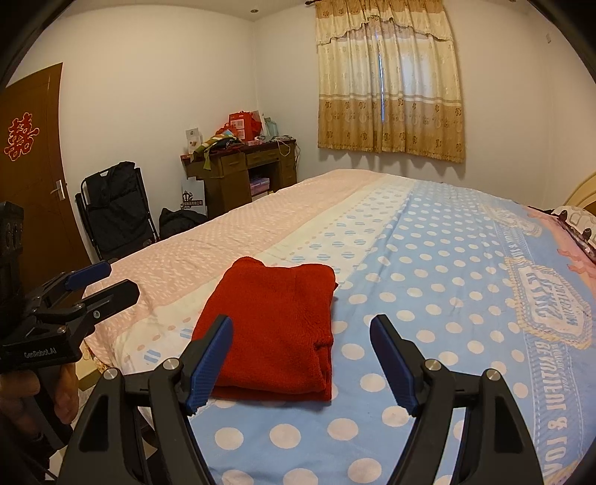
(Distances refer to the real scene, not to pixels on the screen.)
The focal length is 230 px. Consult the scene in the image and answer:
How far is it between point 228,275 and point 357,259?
278 millimetres

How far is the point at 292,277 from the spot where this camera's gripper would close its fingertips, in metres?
0.220

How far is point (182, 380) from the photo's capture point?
0.216 feet

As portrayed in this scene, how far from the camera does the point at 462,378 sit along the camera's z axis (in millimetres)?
61

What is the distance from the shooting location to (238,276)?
36.5 cm

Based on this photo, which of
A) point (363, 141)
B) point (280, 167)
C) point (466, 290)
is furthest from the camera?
point (280, 167)

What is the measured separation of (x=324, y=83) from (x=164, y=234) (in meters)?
2.176

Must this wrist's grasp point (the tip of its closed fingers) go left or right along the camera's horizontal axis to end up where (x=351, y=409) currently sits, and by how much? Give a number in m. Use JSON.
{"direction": "right", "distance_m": 0.057}

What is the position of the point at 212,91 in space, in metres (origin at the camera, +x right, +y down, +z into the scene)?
(-0.944, -1.785, 1.871)

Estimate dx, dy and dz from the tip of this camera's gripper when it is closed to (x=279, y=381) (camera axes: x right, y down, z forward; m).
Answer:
(-0.021, 0.087, 0.073)

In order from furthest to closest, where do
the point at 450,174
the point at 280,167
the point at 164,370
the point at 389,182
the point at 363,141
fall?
the point at 280,167 → the point at 363,141 → the point at 450,174 → the point at 389,182 → the point at 164,370

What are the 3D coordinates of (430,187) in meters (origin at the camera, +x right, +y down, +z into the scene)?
(0.727, -0.382, 1.079)

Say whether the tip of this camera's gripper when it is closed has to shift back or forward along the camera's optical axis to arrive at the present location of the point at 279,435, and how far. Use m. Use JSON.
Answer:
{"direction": "forward", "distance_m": 0.053}

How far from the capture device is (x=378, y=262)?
1.564ft

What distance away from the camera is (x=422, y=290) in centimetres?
38.8

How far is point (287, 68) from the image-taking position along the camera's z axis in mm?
2031

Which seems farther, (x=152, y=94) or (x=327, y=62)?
(x=327, y=62)

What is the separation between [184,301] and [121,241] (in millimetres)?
1581

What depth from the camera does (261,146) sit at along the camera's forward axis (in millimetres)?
2038

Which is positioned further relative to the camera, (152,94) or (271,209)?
(152,94)

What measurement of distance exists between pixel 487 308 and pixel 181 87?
2633 mm

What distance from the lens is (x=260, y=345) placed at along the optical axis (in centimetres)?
23.4

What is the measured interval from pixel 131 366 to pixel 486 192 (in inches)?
100.93

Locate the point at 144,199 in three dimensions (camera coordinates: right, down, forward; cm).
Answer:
(-128.9, -47.7, 154.5)

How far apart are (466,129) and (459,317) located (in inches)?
83.67

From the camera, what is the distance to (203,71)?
168.5cm
